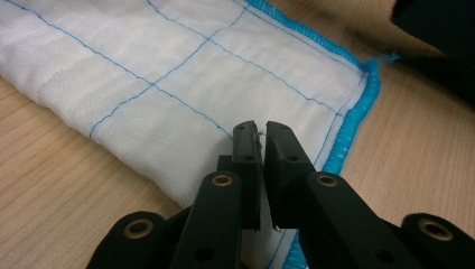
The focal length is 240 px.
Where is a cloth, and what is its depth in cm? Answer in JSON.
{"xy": [154, 72], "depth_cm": 13.6}
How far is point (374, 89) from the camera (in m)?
0.161
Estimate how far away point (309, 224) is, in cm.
6.6
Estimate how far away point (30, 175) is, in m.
0.105
